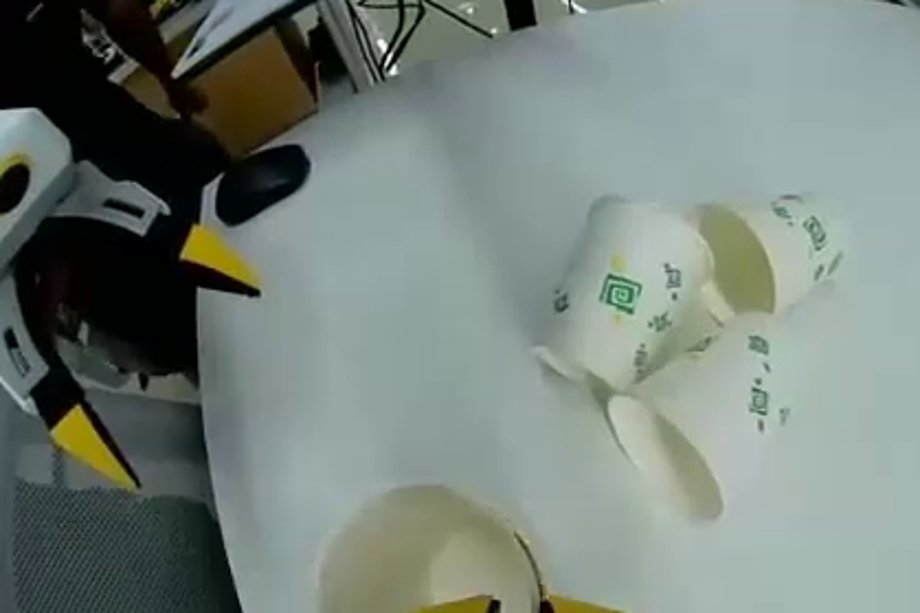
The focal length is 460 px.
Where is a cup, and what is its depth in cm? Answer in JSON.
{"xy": [642, 266], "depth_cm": 19.8}
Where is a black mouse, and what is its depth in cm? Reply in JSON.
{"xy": [262, 179], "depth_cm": 33.0}
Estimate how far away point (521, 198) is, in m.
0.300
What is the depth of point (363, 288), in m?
0.294
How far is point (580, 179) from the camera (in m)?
0.300
